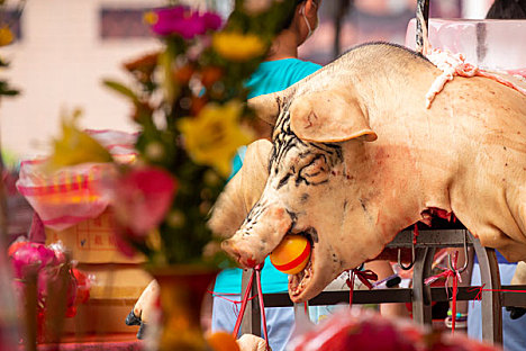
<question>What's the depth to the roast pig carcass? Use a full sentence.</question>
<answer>By my estimate, the roast pig carcass is 2.97 m from the camera.</answer>
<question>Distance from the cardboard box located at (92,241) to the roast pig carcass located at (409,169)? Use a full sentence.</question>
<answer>Measured in 3D, the distance from the roast pig carcass located at (409,169) to the cardboard box located at (92,241) is 1.62 m.</answer>
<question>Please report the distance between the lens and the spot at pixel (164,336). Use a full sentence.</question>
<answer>By my estimate, the spot at pixel (164,336) is 1.84 m from the camera.</answer>
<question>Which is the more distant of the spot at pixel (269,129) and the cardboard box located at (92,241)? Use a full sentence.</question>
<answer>Given the spot at pixel (269,129) and the cardboard box located at (92,241), the farther one from the lens is the cardboard box located at (92,241).</answer>
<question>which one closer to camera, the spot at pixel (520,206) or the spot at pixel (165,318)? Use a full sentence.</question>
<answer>Of the spot at pixel (520,206) and the spot at pixel (165,318), the one in front from the camera's view is the spot at pixel (165,318).</answer>
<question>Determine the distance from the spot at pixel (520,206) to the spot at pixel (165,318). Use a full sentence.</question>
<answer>In the real scene, the spot at pixel (520,206) and the spot at pixel (165,318) are separated by 1.24 m, point to point.</answer>
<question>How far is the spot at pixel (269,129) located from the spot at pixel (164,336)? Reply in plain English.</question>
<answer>Straight-line distance, the spot at pixel (269,129) to the spot at pixel (164,336): 1.33 m.</answer>
